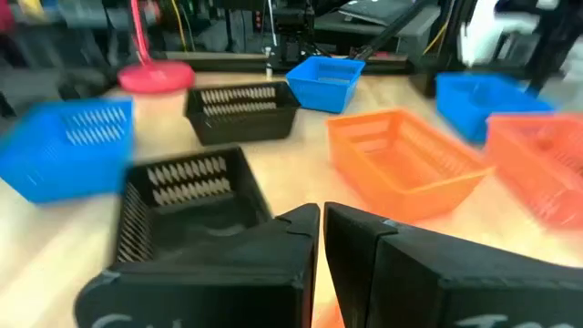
Which is the more distant of the spot at (28, 82) and the spot at (117, 178)?
A. the spot at (28, 82)
B. the spot at (117, 178)
-> A
what is distance of the spot at (64, 50) to the camera
A. 273.4 centimetres
B. 133.0 centimetres
-> A
Which is the far one, the spot at (516, 139) or the spot at (178, 143)?
A. the spot at (178, 143)
B. the spot at (516, 139)
-> A
How far from the spot at (178, 143) is the spot at (117, 178)?
A. 48.7 centimetres
B. 23.5 centimetres
C. 11.4 centimetres
D. 5.5 centimetres
-> C
The spot at (209, 232) — depth?
A. 29.0 centimetres
B. 62.1 centimetres
-> A
the depth at the spot at (239, 151)?
A. 31.3 centimetres
B. 19.3 centimetres
C. 7.3 centimetres
D. 11.8 centimetres
-> A
